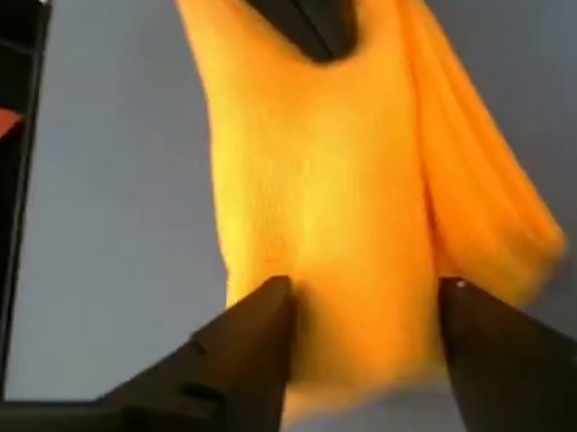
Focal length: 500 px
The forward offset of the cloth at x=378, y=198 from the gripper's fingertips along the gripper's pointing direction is 0.007 metres.
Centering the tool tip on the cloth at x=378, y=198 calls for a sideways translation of 0.004 metres to the right.
